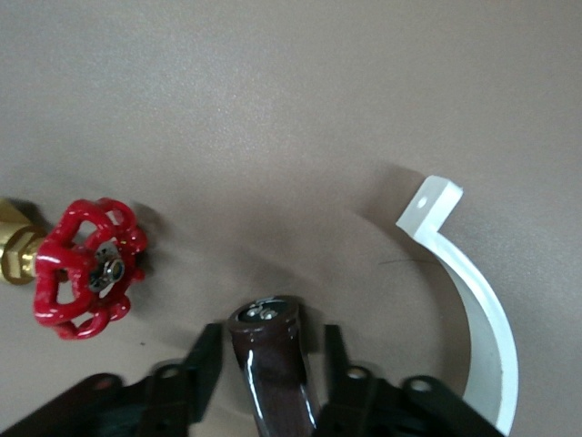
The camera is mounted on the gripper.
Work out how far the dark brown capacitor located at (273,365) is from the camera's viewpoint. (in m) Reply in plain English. The distance between the lens and the dark brown capacitor located at (273,365) is 0.144 m.
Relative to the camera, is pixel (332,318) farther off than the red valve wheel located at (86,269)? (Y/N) Y
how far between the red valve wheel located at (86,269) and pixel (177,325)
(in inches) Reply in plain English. The estimated distance from pixel (177,325) to the red valve wheel located at (86,269) is 2.3 in.
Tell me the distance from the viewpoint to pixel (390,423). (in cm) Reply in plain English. The z-distance from the camera to pixel (390,423) is 10.4 cm.
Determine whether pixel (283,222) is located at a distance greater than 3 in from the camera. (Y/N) Y
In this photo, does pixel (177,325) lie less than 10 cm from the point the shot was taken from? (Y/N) N
